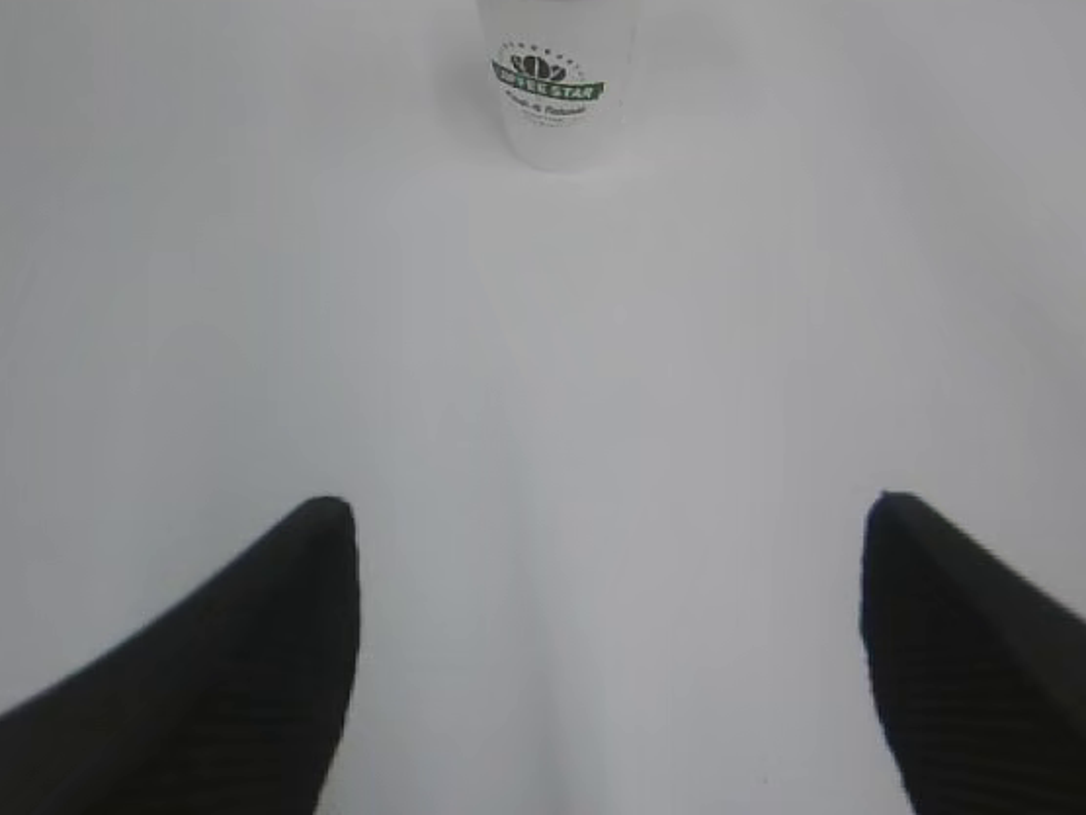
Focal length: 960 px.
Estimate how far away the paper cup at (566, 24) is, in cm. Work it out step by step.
Physical span ~ 6.8 cm
Endpoints: (481, 24), (637, 24)
Span in the image = 637 - 481 = 156 px
Depth = focal length * physical span / span in the image = 960 * 6.8 / 156 = 41.8 cm
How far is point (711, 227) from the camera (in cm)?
46.5
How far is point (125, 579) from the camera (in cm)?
35.6
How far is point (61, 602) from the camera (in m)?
0.35
